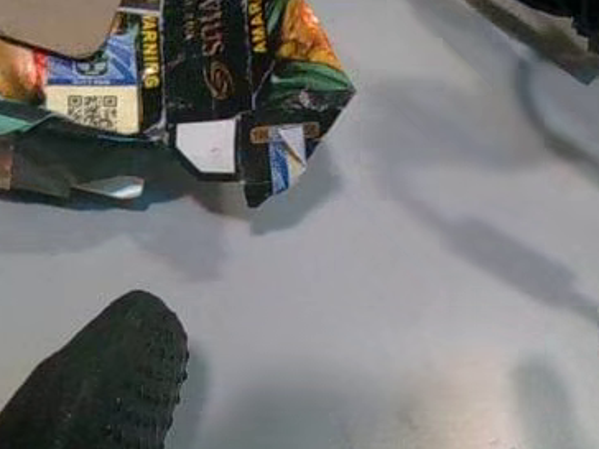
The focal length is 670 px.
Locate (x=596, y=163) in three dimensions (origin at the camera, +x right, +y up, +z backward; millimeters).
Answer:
(95, 20, -212)

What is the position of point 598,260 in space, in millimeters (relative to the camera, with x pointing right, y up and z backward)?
(82, -10, -180)

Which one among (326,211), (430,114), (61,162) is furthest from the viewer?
(430,114)

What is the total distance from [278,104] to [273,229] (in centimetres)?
3.1

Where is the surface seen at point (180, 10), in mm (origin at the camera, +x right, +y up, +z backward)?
(-27, 48, -158)

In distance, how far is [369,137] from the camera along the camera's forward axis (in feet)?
0.63

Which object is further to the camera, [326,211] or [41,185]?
[326,211]

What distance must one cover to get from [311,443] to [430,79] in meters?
0.14

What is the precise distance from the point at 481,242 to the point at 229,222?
66 mm

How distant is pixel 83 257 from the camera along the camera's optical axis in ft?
0.46

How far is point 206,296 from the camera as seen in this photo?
140 mm

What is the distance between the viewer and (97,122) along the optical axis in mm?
144

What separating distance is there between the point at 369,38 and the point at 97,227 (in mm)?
124

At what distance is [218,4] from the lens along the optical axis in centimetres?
15.5

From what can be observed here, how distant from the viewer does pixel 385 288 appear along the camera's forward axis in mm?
154

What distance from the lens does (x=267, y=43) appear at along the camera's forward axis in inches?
5.82

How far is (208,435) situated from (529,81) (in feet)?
0.58

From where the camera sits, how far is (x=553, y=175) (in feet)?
0.66

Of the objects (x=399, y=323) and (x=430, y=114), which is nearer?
(x=399, y=323)

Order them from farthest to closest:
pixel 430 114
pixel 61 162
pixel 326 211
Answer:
pixel 430 114 > pixel 326 211 > pixel 61 162

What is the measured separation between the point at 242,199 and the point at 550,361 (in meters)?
0.08

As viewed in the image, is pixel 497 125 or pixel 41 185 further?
pixel 497 125

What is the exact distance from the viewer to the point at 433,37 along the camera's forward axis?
0.792 feet
